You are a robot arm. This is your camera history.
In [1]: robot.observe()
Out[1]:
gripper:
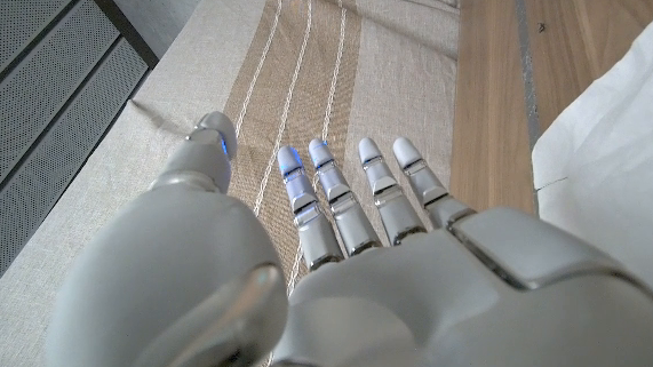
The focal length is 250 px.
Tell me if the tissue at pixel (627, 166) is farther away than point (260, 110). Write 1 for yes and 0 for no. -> 0
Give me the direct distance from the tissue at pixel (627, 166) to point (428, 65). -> It comes to 59.5 cm.
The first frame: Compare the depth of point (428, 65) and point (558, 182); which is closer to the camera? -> Point (558, 182) sits closer.
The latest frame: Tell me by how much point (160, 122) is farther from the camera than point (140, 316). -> Close to 60.2 cm.
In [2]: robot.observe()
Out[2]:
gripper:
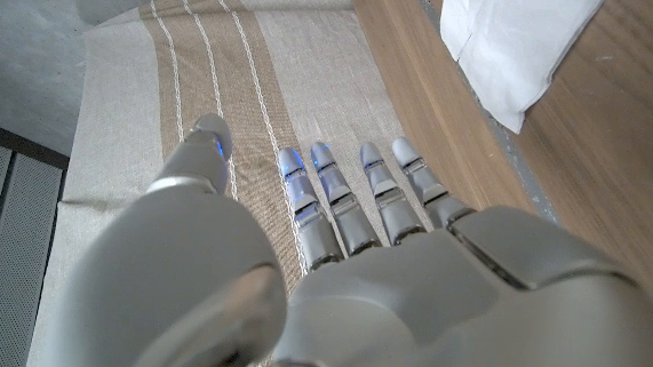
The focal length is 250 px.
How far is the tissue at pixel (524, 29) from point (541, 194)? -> ~12.4 cm
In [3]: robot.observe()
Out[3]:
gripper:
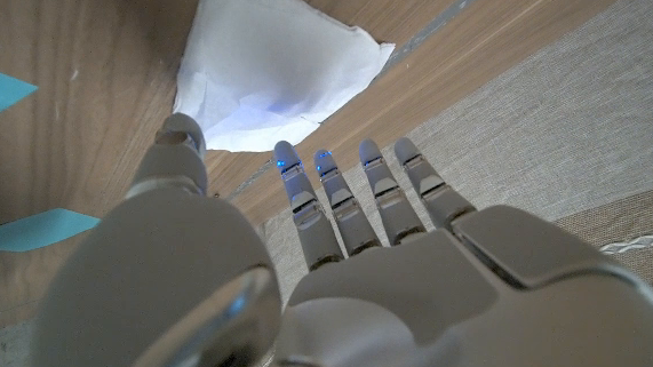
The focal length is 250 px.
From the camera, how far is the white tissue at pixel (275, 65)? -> Roughly 15.1 cm.
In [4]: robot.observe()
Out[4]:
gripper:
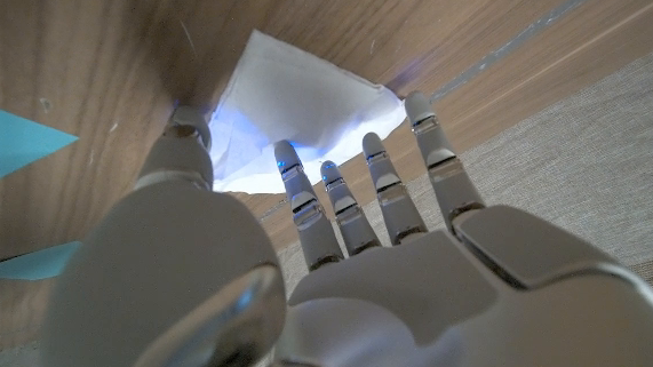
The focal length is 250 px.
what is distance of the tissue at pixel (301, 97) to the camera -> 14.2 cm.
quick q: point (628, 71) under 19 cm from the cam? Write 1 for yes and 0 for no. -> 0
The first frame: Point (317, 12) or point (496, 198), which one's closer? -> Point (496, 198), by the look of it.
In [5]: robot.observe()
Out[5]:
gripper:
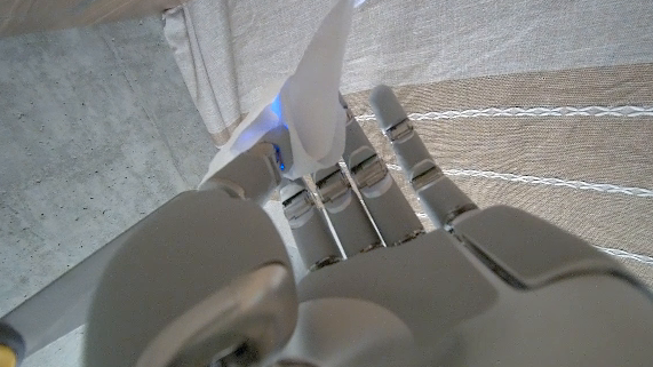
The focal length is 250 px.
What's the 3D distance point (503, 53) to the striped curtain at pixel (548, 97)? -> 8.6 cm or so.
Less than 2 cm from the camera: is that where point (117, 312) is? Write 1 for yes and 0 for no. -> 0
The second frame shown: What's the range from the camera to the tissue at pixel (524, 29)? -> Close to 17.3 cm.
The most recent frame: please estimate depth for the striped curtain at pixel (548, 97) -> That's 35.3 cm.
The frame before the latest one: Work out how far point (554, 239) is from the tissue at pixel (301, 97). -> They're about 12.1 cm apart.
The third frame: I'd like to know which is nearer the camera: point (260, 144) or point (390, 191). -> The nearer one is point (390, 191).
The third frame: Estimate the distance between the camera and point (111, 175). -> Approximately 21.2 cm.
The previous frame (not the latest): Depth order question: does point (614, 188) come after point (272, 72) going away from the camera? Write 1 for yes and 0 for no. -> 1
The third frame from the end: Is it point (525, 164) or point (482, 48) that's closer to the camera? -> Point (482, 48) sits closer.
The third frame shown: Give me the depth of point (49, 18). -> Depth: 10.0 cm.
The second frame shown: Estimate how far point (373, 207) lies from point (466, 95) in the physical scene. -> I get 26.8 cm.
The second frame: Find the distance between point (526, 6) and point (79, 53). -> Around 138.6 cm, point to point.
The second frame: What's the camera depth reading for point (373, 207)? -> 50.6 cm from the camera.
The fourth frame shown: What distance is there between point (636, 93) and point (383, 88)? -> It's about 39.3 cm.
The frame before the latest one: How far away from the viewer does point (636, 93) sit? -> I'd say 31.4 cm.
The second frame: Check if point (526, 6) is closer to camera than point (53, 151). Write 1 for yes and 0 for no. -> 1
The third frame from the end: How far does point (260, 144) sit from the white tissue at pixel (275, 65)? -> Somewhere around 11.2 cm.
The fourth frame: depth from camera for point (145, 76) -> It's 11.0 cm away.
